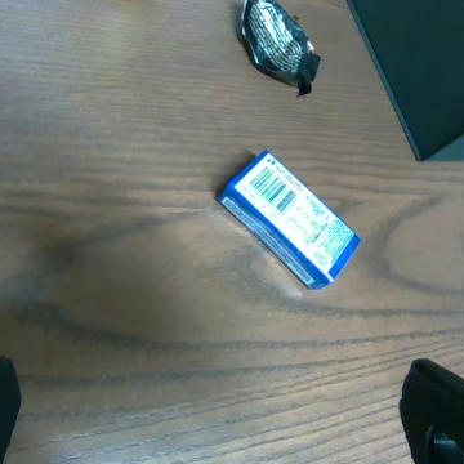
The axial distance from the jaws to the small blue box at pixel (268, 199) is 141 mm.
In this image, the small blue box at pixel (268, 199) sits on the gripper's right.
